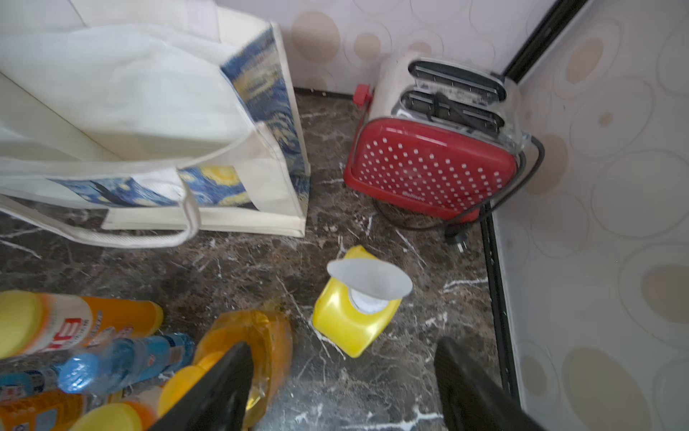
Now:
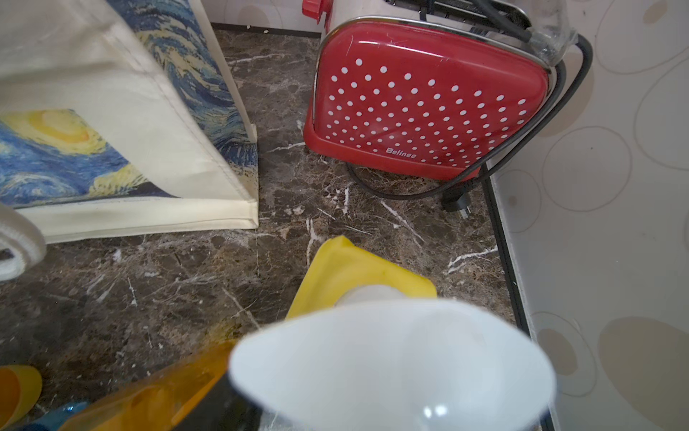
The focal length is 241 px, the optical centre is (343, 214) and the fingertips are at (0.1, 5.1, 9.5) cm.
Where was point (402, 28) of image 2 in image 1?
[414, 125]
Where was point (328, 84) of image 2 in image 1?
[364, 149]
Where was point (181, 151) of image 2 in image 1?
[274, 187]
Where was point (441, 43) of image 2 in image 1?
[439, 135]
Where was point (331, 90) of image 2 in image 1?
[365, 152]
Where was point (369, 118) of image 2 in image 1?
[390, 172]
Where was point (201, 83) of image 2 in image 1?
[286, 143]
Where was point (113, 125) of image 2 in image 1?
[248, 174]
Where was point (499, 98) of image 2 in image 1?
[480, 170]
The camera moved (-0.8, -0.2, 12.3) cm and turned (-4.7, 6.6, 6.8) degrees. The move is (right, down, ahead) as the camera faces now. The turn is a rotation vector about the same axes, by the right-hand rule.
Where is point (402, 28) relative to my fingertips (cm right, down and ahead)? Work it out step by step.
In image 1: (414, 125)
Lens distortion: small
Without the rotation = (414, 125) rotated by (4.7, -6.6, -6.8) degrees = (374, 98)
Disparity in y = 98 - 28 = 70 px
Pixels from centre = 98 - 214 = -116 px
Depth = (focal length * move down - pixels from centre * move ahead) / disparity = (241 * (-0.2) - (-116) * 12.3) / 70 = (-48.2 - (-1426.8)) / 70 = 1378.6 / 70 = 19.7 cm
Right of the camera: about 4.8 cm
Down from the camera: about -14.2 cm
From the fingertips = (right, down, depth) - fingertips = (4.8, -14.2, 19.7) - (0.1, 5.1, 9.5) = (4.7, -19.3, 10.2) cm
Would the fingertips close on that exact spot? no
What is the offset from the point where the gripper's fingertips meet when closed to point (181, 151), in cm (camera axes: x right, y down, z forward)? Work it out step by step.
In image 1: (274, 187)
Lens distortion: small
Without the rotation = (274, 187) rotated by (4.7, -6.6, -6.8) degrees = (238, 176)
Disparity in x = 238 - 181 = 57 px
Pixels from centre = 238 - 343 = -105 px
Depth = (focal length * move right - pixels from centre * move ahead) / disparity = (241 * (-0.8) - (-105) * 12.3) / 57 = (-192.8 - (-1291.5)) / 57 = 1098.7 / 57 = 19.3 cm
Right of the camera: about -13.0 cm
Down from the camera: about -4.7 cm
From the fingertips = (right, down, depth) - fingertips = (-13.0, -4.7, 19.3) - (0.1, 5.1, 9.5) = (-13.1, -9.8, 9.8) cm
Would the fingertips close on that exact spot? no
